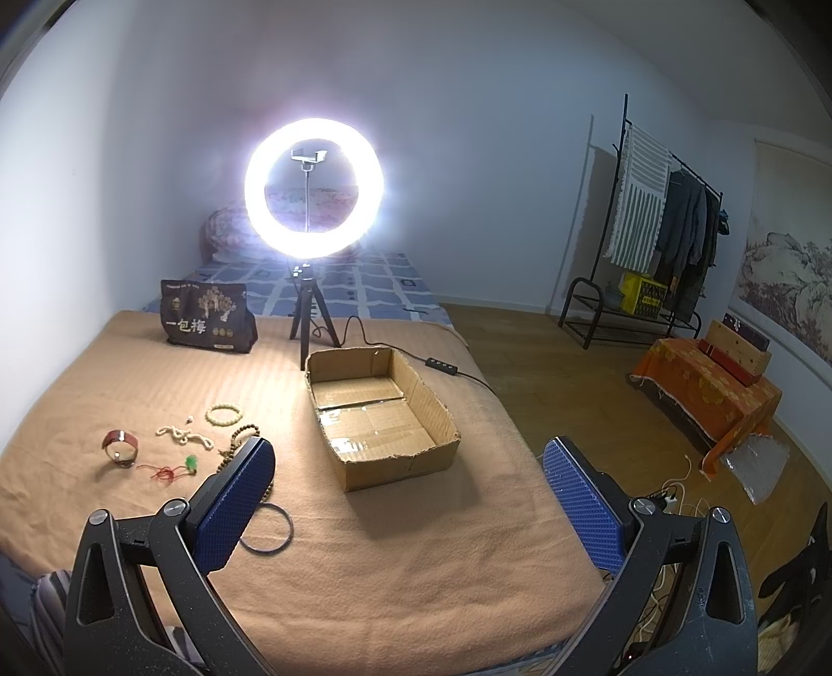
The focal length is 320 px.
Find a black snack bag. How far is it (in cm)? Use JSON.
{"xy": [209, 315], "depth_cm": 58.2}
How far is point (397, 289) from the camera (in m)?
1.165
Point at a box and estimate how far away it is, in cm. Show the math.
Position in the image: (385, 426)
Edge pixels: (322, 429), (433, 393)
Apparent size = sqrt((433 - 322)^2 + (429 - 393)^2) = 117 px
Real size ≈ 18.0 cm
Distance from the camera = focal length * real size / apparent size = 320 * 18.0 / 117 = 49.2 cm
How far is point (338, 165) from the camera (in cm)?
49.3
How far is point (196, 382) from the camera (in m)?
0.497
